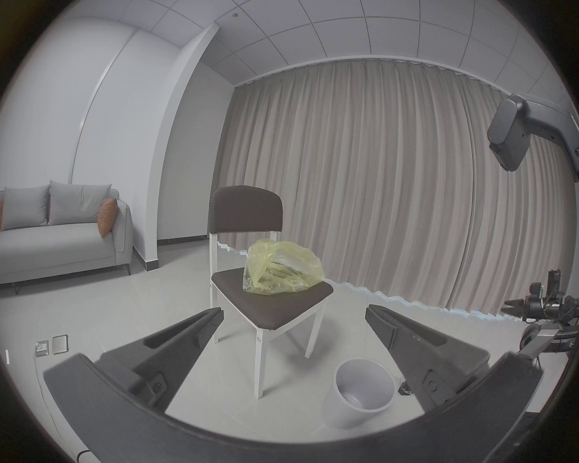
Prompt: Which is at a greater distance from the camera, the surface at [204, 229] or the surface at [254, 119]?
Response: The surface at [204, 229]

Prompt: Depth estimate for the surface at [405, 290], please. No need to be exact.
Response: Approximately 1.3 m

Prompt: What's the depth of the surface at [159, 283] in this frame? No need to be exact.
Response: Approximately 1.0 m

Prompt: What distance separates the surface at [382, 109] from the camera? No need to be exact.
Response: Approximately 1.3 m

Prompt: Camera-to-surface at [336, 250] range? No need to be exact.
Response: Approximately 1.7 m

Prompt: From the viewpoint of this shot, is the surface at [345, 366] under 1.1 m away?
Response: Yep

